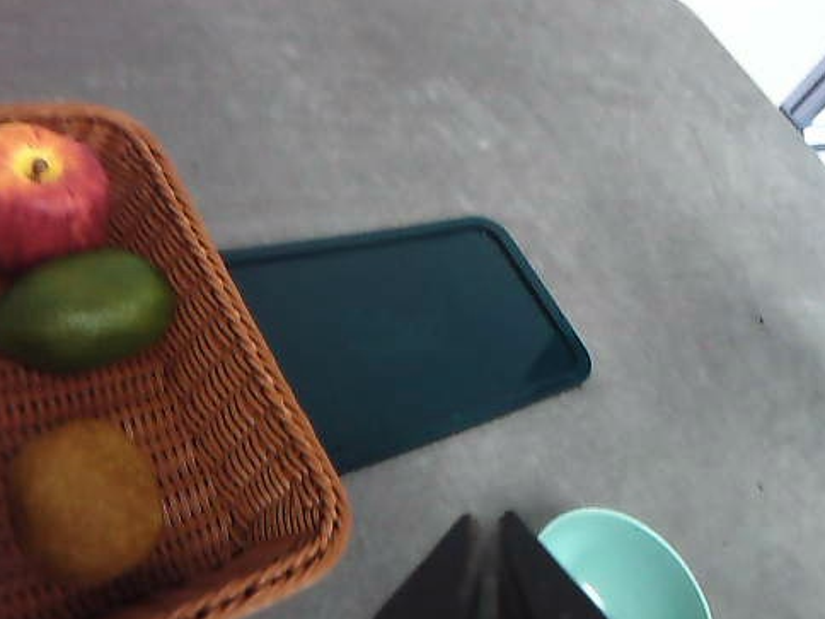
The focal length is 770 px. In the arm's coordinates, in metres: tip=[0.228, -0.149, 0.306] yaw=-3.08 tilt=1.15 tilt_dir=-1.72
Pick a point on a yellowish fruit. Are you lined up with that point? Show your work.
Yellowish fruit: pixel (84, 502)
Going straight down, the gripper lands: below the image
Offset right in the image ≈ -0.087 m
Offset up in the image ≈ 0.111 m
Image right, in the arm's axes = (cos(yaw), sin(yaw)) = (cos(-3.08), sin(-3.08)) = (-0.998, -0.062)
Image up, in the arm's axes = (-sin(yaw), cos(yaw)) = (0.062, -0.998)
Move = offset right × image right + offset up × image up = -0.087 × (-0.998, -0.062) + 0.111 × (0.062, -0.998) = (0.094, -0.105) m
New position = tip + move = (0.228, -0.149) + (0.094, -0.105) = (0.322, -0.254) m
Distance to move = √(0.094² + (-0.105)²) = 0.141 m
Lined up (within 0.02 m)? 0.141 ≥ 0.02, so no
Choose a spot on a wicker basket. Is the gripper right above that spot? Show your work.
Wicker basket: pixel (258, 435)
Going straight down, the gripper lands: below the image
Offset right in the image ≈ -0.026 m
Offset up in the image ≈ 0.165 m
Image right, in the arm's axes = (cos(yaw), sin(yaw)) = (cos(-3.08), sin(-3.08)) = (-0.998, -0.062)
Image up, in the arm's axes = (-sin(yaw), cos(yaw)) = (0.062, -0.998)
Move = offset right × image right + offset up × image up = -0.026 × (-0.998, -0.062) + 0.165 × (0.062, -0.998) = (0.036, -0.163) m
New position = tip + move = (0.228, -0.149) + (0.036, -0.163) = (0.264, -0.312) m
Distance to move = √(0.036² + (-0.163)²) = 0.167 m
Lined up (within 0.02 m)? 0.167 ≥ 0.02, so no
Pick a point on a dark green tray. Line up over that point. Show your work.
Dark green tray: pixel (403, 335)
Going straight down, the gripper lands: below the image
Offset right in the image ≈ 0.051 m
Offset up in the image ≈ 0.294 m
Image right, in the arm's axes = (cos(yaw), sin(yaw)) = (cos(-3.08), sin(-3.08)) = (-0.998, -0.062)
Image up, in the arm's axes = (-sin(yaw), cos(yaw)) = (0.062, -0.998)
Move = offset right × image right + offset up × image up = 0.051 × (-0.998, -0.062) + 0.294 × (0.062, -0.998) = (-0.033, -0.297) m
New position = tip + move = (0.228, -0.149) + (-0.033, -0.297) = (0.195, -0.446) m
Distance to move = √((-0.033)² + (-0.297)²) = 0.299 m
Lined up already (within 0.02 m)? 0.299 ≥ 0.02, so no
